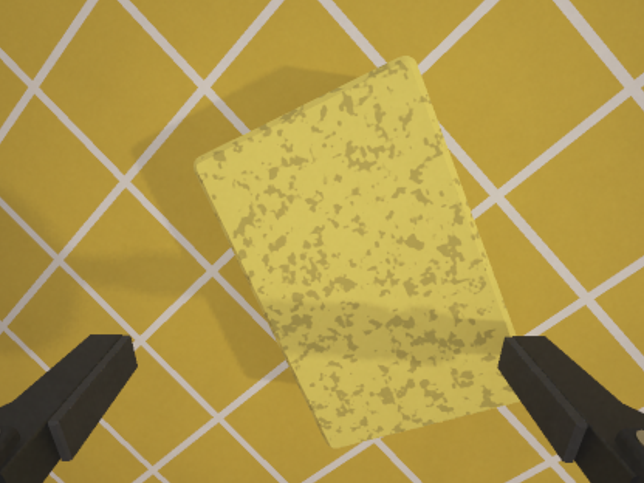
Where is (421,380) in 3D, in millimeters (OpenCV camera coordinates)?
(30, 41, 100)

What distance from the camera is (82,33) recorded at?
11.8 cm

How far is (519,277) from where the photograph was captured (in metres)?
0.12

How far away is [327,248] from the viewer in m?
0.09

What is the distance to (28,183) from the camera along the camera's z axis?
13.5cm

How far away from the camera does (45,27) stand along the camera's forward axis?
119 mm

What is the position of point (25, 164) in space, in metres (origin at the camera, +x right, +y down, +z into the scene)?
(-0.122, -0.032, 0.133)

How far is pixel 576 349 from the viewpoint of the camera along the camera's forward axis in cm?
12.4

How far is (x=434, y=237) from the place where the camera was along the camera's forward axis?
0.09 metres

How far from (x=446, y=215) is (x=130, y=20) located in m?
0.13

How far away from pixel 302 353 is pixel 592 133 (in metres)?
0.12

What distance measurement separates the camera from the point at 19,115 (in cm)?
12.8

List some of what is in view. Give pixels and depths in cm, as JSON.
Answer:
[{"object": "sponge", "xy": [366, 257], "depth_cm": 9.3}]
